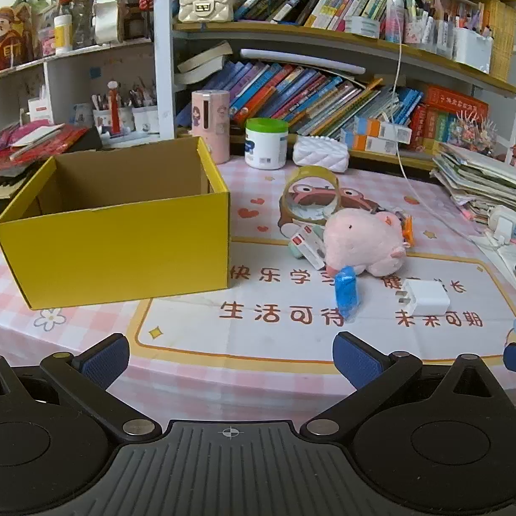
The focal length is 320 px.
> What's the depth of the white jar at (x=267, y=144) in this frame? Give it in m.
Roughly 0.621 metres from the viewpoint.
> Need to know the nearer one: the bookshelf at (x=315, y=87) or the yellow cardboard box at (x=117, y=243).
The yellow cardboard box.
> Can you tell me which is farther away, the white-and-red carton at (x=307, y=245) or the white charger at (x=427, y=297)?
The farther one is the white-and-red carton.
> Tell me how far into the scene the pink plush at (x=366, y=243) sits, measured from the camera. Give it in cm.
Roughly 34.1 centimetres from the viewpoint.
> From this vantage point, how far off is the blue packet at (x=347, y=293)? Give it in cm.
Around 31.4 centimetres.
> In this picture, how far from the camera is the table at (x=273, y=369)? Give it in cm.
About 27.1 centimetres from the camera.
